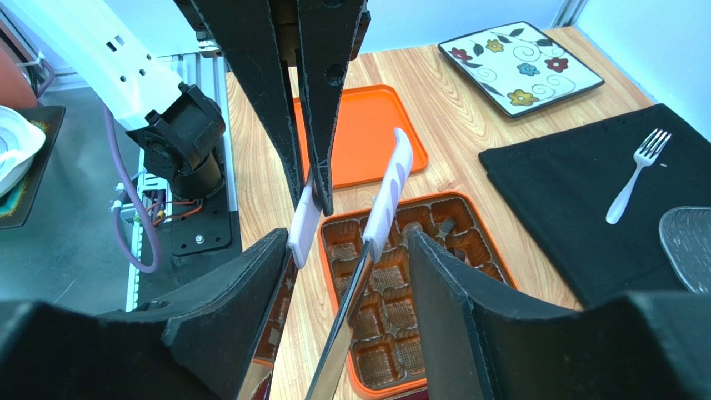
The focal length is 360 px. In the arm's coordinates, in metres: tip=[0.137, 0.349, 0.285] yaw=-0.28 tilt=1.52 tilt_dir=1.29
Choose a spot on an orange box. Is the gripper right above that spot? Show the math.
Orange box: pixel (384, 363)
Spot straight below the gripper: (340, 369)
Offset right in the image ≈ 0.045 m
Offset up in the image ≈ 0.007 m
Image right, in the arm's axes = (cos(yaw), sin(yaw)) = (cos(-0.28), sin(-0.28)) = (0.961, -0.276)
Image up, in the arm's axes = (-sin(yaw), cos(yaw)) = (0.276, 0.961)
Move = offset right × image right + offset up × image up = 0.045 × (0.961, -0.276) + 0.007 × (0.276, 0.961) = (0.045, -0.006) m
New position = tip + move = (0.137, 0.349) + (0.045, -0.006) = (0.182, 0.343) m
Distance to move = √(0.045² + (-0.006)²) = 0.045 m
Lined up (within 0.02 m)? 0.045 ≥ 0.02, so no
